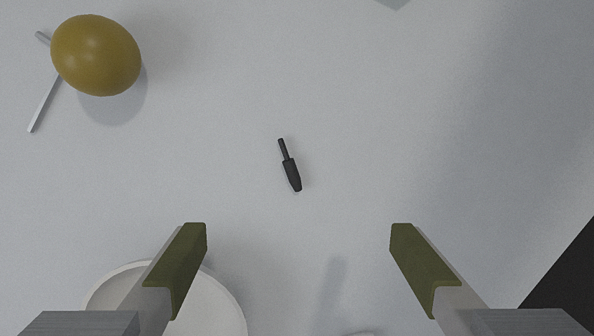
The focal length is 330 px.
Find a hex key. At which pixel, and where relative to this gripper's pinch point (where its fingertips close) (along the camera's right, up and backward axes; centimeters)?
[47,92], offset (-14.3, 7.1, -5.5)

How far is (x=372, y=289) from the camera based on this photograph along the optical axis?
0.231m

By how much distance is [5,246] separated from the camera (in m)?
0.218

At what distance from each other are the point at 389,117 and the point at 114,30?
153mm

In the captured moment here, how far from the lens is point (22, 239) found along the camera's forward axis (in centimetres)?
21.7

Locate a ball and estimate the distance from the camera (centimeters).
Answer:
(95, 55), 15.3 centimeters

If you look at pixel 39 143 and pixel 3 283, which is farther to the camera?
pixel 3 283

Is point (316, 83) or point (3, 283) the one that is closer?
point (316, 83)

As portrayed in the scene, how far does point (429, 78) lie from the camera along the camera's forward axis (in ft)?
0.639

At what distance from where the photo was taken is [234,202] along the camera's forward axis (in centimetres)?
21.3

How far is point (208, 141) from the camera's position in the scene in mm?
202

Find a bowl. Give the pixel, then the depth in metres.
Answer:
(196, 309), 0.228 metres

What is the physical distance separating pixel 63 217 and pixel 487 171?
27.2cm

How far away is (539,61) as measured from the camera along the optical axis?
19.3 cm

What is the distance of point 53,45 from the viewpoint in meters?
0.154

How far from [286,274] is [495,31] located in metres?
0.195

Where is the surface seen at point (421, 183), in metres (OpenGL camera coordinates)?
(0.079, -0.010, -0.211)

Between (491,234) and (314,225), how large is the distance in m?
0.118

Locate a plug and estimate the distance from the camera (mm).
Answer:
(290,168), 200 mm

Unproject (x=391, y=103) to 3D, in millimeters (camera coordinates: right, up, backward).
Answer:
(56, 39, -198)

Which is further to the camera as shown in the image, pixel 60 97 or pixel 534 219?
pixel 534 219
